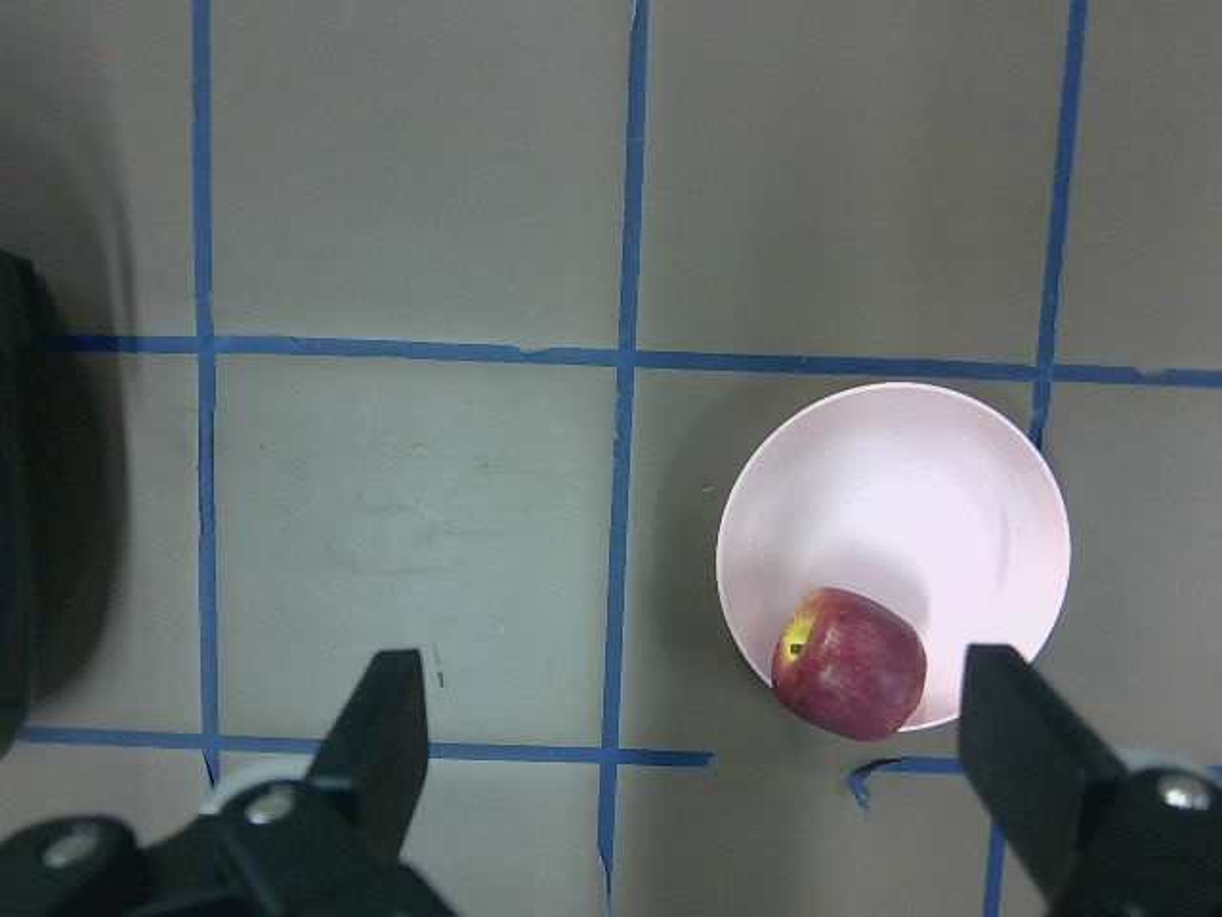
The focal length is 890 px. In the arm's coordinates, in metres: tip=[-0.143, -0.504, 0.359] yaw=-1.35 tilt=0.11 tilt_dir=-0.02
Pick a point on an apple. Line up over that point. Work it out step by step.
Apple: at (846, 658)
Where the gripper would land: (645, 462)
Offset right in the image: about 0.100 m
Offset up in the image: about -0.093 m
Image right, in the arm's axes = (cos(yaw), sin(yaw)) = (cos(-1.35), sin(-1.35)) = (0.219, -0.976)
Image up, in the arm's axes = (-sin(yaw), cos(yaw)) = (0.976, 0.219)
Move = offset right * image right + offset up * image up = 0.100 * (0.219, -0.976) + (-0.093) * (0.976, 0.219) = (-0.069, -0.118) m
New position = tip + move = (-0.143, -0.504) + (-0.069, -0.118) = (-0.212, -0.622) m
Distance to move = sqrt((-0.069)^2 + (-0.118)^2) = 0.137 m
Already lined up (within 0.02 m)? 0.137 >= 0.02, so no
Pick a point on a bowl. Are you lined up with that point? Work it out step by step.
Bowl: at (902, 495)
Where the gripper would land: (645, 462)
Offset right in the image: about 0.147 m
Offset up in the image: about -0.021 m
Image right, in the arm's axes = (cos(yaw), sin(yaw)) = (cos(-1.35), sin(-1.35)) = (0.219, -0.976)
Image up, in the arm's axes = (-sin(yaw), cos(yaw)) = (0.976, 0.219)
Move = offset right * image right + offset up * image up = 0.147 * (0.219, -0.976) + (-0.021) * (0.976, 0.219) = (0.012, -0.148) m
New position = tip + move = (-0.143, -0.504) + (0.012, -0.148) = (-0.131, -0.652) m
Distance to move = sqrt(0.012^2 + (-0.148)^2) = 0.148 m
Lined up (within 0.02 m)? 0.148 >= 0.02, so no
